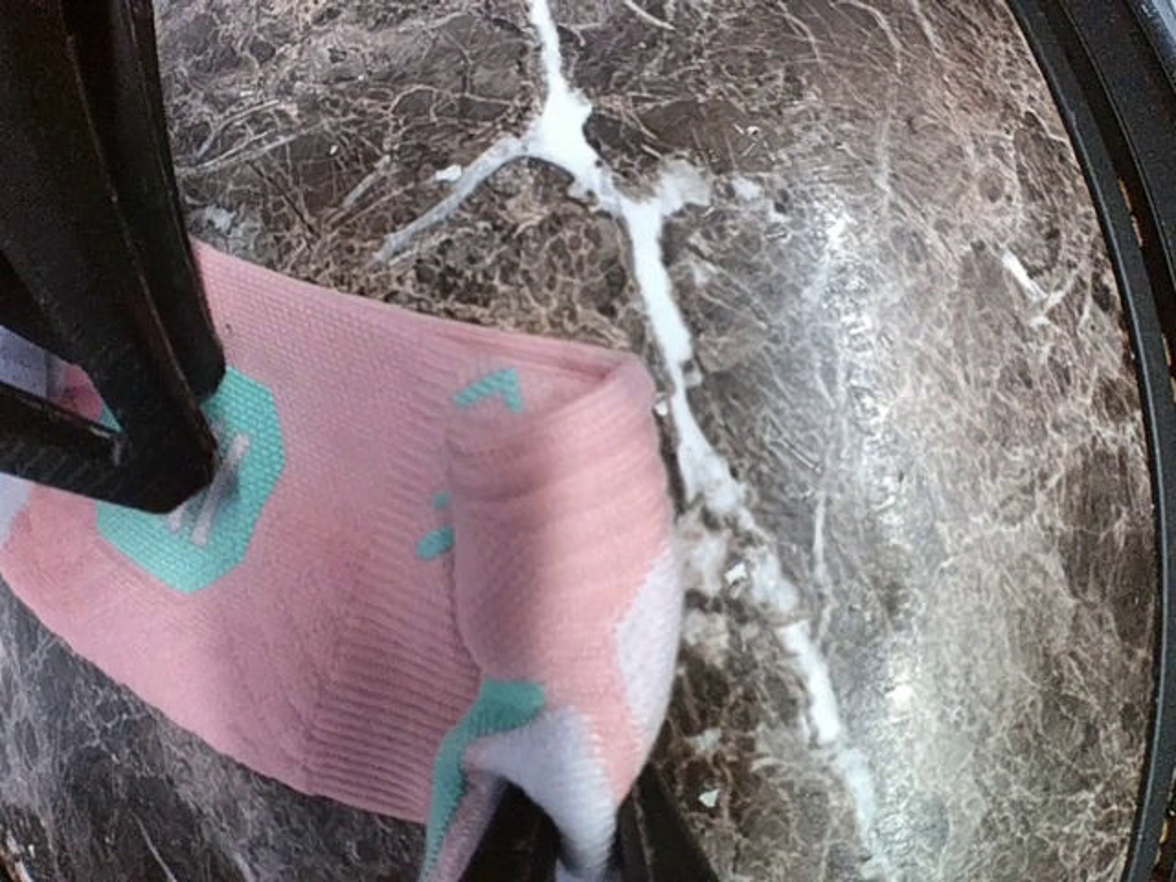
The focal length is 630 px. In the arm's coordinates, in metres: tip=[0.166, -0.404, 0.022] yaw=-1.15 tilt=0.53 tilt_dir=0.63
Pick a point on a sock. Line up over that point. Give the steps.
Sock: pixel (410, 610)
Going straight down, the gripper lands at: (587, 777)
Offset right in the image ≈ -0.029 m
Offset up in the image ≈ 0.027 m
Image right, in the arm's axes = (cos(yaw), sin(yaw)) = (cos(-1.15), sin(-1.15)) = (0.408, -0.913)
Image up, in the arm's axes = (-sin(yaw), cos(yaw)) = (0.913, 0.408)
Move = offset right · image right + offset up · image up = -0.029 · (0.408, -0.913) + 0.027 · (0.913, 0.408) = (0.013, 0.037) m
Goal = tip + move = (0.166, -0.404) + (0.013, 0.037) = (0.179, -0.367) m
Length of the move = √(0.013² + 0.037²) = 0.039 m
Lined up to begin with (within 0.02 m)? 0.039 ≥ 0.02, so no
